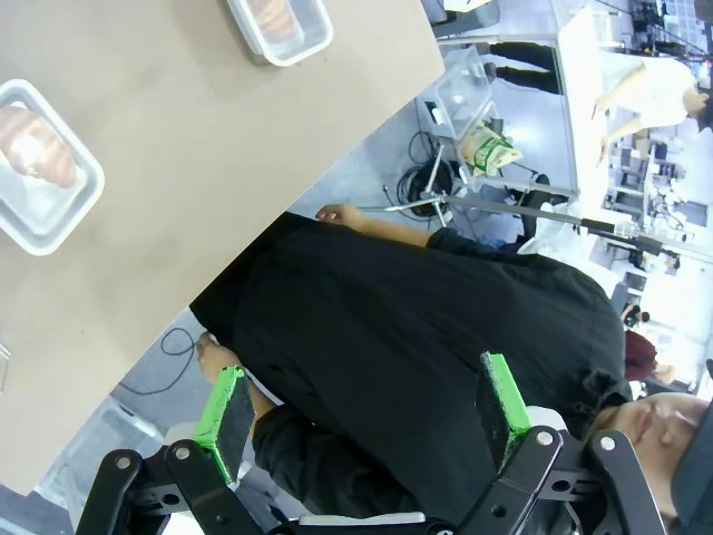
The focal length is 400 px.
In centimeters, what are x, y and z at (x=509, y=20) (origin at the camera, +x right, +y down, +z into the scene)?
(97.5, -163.7, 209.4)

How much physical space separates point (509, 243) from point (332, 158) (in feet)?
7.773

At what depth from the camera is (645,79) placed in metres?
1.482

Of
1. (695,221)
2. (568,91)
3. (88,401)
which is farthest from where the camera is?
(695,221)

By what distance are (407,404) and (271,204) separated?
373 mm

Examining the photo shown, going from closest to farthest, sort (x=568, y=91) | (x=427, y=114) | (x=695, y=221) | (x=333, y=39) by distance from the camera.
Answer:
(x=333, y=39) → (x=568, y=91) → (x=427, y=114) → (x=695, y=221)

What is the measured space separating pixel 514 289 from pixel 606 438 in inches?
18.12

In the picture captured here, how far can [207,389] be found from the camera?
5.293 ft

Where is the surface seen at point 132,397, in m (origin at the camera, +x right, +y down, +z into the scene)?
(-0.879, 0.468, 1.377)

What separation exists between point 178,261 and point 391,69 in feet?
1.779

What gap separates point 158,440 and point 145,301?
1.178 meters

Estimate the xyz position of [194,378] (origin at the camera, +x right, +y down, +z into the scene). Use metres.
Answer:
(-0.670, 0.416, 1.556)

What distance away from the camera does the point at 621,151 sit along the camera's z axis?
378.6cm

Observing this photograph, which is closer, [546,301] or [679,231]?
[546,301]

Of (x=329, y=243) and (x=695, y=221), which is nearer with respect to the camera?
(x=329, y=243)

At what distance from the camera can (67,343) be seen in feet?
1.489

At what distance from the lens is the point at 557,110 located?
2810 mm

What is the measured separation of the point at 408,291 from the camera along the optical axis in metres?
0.569

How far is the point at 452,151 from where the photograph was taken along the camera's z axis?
224.5 cm

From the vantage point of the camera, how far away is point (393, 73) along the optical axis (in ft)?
2.435

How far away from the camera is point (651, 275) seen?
11.895 ft

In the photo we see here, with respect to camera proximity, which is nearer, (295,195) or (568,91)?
(295,195)

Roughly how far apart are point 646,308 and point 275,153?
4570mm
